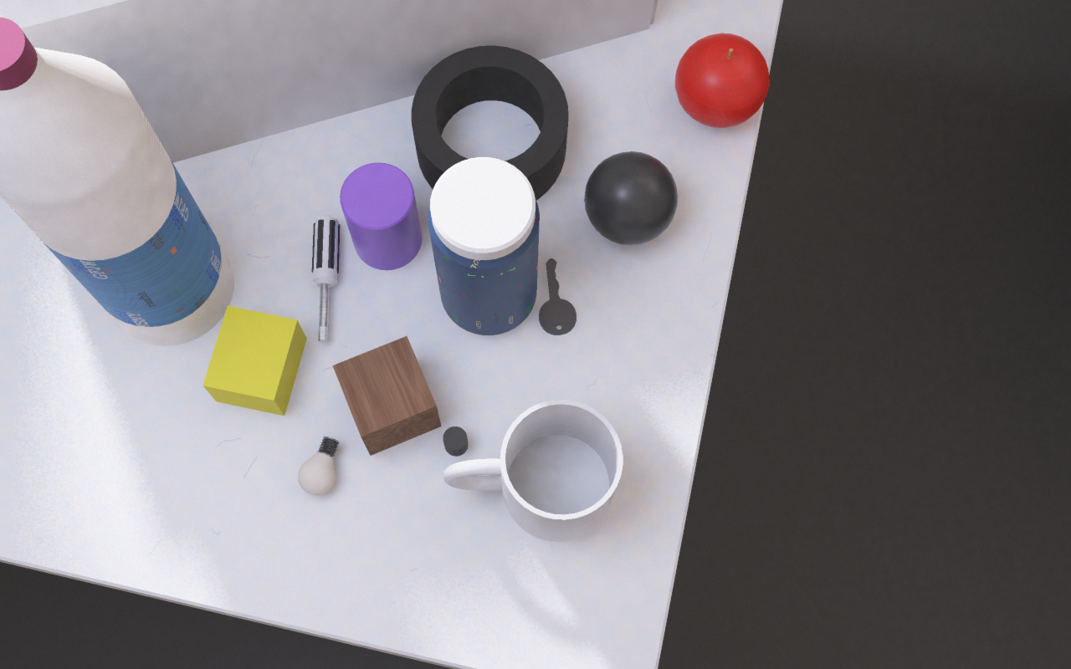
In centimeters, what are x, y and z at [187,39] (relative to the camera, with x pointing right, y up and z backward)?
(-21.8, 18.5, -76.9)

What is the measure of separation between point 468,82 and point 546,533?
32.9 centimetres

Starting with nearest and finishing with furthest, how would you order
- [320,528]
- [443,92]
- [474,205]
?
[474,205]
[320,528]
[443,92]

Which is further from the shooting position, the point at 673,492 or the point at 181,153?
the point at 181,153

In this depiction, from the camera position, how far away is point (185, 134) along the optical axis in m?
0.87

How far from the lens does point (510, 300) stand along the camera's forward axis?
2.614 ft

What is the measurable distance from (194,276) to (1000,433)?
112.6 cm

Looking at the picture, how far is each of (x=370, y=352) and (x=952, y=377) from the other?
39.84 inches

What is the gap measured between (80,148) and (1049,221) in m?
1.38

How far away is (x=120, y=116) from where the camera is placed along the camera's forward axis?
2.088 feet

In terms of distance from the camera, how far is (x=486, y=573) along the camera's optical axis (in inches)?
31.61

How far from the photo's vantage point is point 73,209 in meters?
0.64

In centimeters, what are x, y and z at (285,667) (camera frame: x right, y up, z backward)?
(-29.5, -39.3, -145.0)

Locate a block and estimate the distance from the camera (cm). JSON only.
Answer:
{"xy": [387, 395], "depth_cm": 78.7}

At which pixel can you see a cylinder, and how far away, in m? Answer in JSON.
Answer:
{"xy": [381, 216], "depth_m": 0.805}

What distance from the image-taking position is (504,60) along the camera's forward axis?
0.87 m

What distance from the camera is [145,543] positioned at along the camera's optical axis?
80.6 centimetres

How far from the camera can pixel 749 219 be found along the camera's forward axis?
5.401ft
